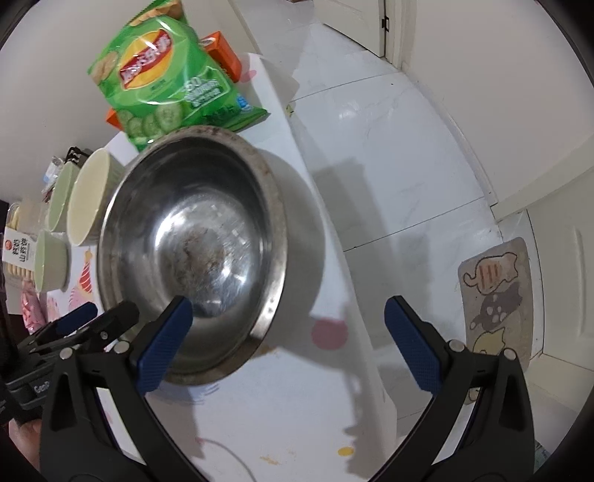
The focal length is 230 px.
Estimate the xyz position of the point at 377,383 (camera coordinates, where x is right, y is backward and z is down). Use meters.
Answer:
(0.066, -0.132, 0.111)

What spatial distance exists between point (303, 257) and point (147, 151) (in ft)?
0.502

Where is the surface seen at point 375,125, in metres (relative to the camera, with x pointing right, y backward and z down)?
(0.398, -0.890, -0.483)

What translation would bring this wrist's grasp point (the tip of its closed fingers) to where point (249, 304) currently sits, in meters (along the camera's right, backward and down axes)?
(-0.030, -0.035, 0.018)

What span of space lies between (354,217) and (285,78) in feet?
2.154

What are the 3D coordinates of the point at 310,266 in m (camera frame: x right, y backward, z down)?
(0.016, -0.160, 0.024)

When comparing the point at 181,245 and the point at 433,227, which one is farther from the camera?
the point at 433,227

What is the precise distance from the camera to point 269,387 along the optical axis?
151 mm

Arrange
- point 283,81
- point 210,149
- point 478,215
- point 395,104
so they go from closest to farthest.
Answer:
point 210,149 → point 283,81 → point 478,215 → point 395,104

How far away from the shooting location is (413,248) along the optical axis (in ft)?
2.450

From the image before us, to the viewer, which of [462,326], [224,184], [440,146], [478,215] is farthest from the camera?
[440,146]

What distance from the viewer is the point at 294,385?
147 mm

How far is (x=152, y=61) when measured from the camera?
0.131 m

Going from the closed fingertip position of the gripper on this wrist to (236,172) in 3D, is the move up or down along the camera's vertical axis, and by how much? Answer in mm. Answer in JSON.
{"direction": "up", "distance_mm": 78}

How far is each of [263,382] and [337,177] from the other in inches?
32.97

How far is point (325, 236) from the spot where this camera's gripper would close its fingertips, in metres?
0.053

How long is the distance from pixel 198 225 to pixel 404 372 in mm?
883

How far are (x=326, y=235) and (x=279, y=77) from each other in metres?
0.202

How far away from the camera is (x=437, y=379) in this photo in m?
0.052

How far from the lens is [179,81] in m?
0.141

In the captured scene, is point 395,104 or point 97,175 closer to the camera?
point 97,175

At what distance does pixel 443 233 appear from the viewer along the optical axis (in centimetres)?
72.6

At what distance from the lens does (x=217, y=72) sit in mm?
143

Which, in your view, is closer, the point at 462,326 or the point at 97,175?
the point at 97,175

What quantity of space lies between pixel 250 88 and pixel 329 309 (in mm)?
220

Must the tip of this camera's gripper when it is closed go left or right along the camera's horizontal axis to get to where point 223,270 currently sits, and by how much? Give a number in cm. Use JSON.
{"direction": "left", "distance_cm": 5.3}

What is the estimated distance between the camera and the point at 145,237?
18.4 centimetres
